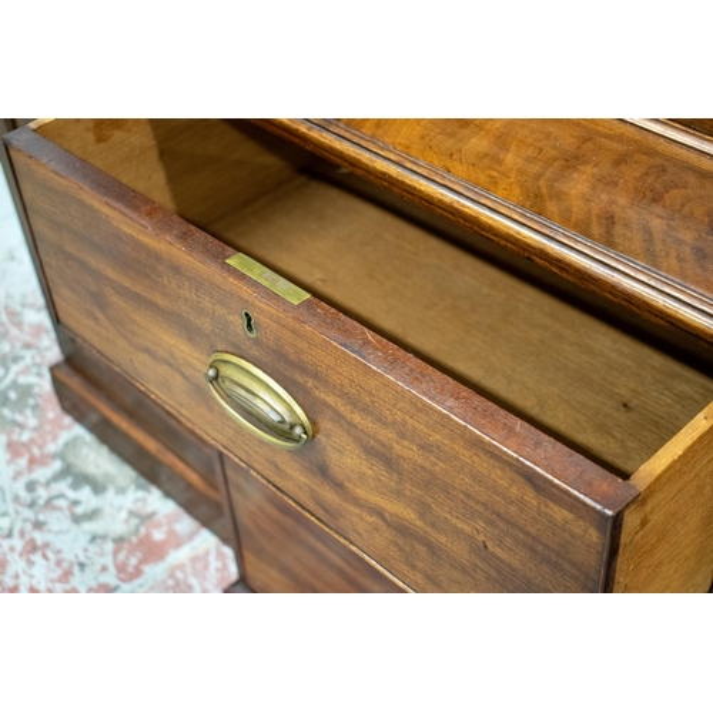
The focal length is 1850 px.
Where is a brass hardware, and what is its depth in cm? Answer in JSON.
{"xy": [257, 402], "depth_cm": 132.9}
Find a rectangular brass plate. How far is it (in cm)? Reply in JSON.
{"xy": [268, 278], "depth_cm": 128.1}
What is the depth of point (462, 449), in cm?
118.7
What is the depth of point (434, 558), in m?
1.284
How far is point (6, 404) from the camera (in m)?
1.819
